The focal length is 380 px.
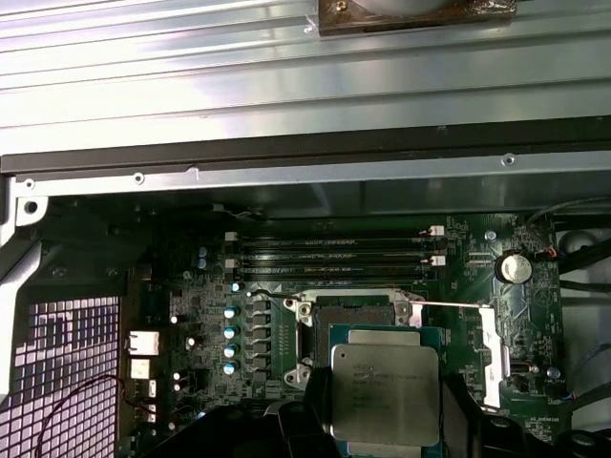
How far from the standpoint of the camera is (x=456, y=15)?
0.972 feet

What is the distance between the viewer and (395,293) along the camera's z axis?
270 mm

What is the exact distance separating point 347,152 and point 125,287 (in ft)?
0.689

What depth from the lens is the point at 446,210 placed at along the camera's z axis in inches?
10.36

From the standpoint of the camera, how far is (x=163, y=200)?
0.225 meters

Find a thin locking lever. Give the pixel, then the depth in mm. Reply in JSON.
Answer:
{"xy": [449, 305], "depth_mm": 264}

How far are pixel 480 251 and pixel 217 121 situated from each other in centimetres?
23.7

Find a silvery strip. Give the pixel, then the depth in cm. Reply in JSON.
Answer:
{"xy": [494, 356], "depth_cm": 21.3}

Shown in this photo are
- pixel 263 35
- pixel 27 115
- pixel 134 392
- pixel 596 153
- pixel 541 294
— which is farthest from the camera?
pixel 27 115

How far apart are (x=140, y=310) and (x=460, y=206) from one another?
0.806ft

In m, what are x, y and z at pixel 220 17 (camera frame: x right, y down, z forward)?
(-0.076, -0.198, 0.340)

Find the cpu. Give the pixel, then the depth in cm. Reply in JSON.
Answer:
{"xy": [387, 389], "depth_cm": 14.6}

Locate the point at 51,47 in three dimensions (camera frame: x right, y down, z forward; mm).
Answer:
(-249, -187, 369)

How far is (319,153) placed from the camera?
13.7 centimetres

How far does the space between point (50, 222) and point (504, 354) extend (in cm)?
24.2

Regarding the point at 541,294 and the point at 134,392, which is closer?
the point at 541,294

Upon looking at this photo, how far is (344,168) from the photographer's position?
13.6 cm

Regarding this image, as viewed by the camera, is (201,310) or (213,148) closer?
(213,148)

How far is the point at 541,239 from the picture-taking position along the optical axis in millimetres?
260

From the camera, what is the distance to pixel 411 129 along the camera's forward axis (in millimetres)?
132
